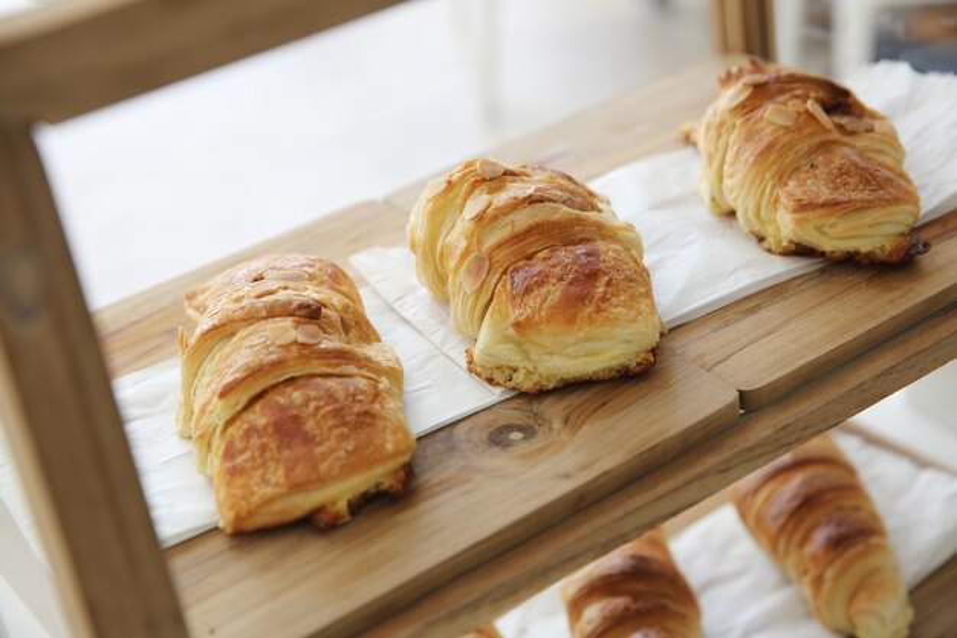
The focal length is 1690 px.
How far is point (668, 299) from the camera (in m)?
0.822
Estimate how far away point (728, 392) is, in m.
0.754
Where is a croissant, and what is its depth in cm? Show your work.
Location: (291, 397)
Edges: (254, 262), (327, 525)
Size in pixels = sqrt((327 - 254)^2 + (525 - 262)^2) = 273 px
Real size ≈ 11.5 cm
Depth = focal length * real size / size in pixels = 1690 * 11.5 / 273 = 71.2 cm
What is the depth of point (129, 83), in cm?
54.6
